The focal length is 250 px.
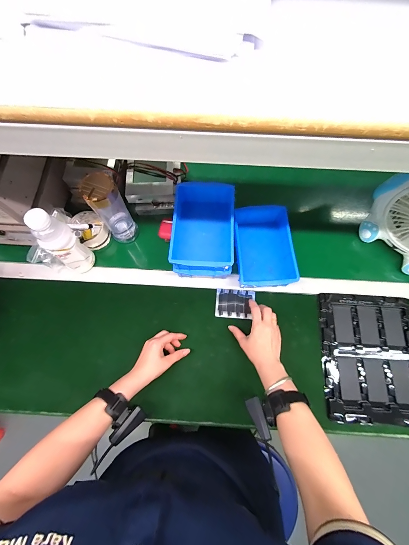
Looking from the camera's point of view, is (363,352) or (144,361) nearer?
(144,361)

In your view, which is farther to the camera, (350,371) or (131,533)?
(350,371)

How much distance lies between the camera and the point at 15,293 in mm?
621

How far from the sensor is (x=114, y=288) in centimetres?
62.6

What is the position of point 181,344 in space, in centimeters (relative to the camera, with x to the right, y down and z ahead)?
(-5.4, 16.8, 57.2)

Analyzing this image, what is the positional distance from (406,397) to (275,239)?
1.527ft

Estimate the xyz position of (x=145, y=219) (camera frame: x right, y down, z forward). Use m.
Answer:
(-0.170, -0.154, 0.704)

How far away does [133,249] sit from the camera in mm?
740

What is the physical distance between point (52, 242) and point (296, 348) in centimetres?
59.0

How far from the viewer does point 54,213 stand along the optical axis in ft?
1.855

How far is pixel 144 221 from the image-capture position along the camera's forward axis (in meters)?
0.707

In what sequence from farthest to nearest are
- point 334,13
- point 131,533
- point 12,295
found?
point 12,295 > point 334,13 > point 131,533

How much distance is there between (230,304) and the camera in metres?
0.604

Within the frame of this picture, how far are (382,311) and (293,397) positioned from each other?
1.208 ft

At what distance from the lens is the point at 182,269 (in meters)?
0.561

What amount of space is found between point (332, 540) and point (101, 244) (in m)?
0.651

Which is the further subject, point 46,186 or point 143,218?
point 143,218

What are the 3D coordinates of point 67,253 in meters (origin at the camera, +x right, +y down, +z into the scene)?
(-0.299, -0.040, 0.534)

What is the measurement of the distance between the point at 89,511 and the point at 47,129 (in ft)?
1.107

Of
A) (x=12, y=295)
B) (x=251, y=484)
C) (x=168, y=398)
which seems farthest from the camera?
(x=12, y=295)

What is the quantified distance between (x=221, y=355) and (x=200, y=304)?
0.426 ft

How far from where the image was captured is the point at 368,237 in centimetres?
63.9

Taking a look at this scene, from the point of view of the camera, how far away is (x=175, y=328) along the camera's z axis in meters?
0.591
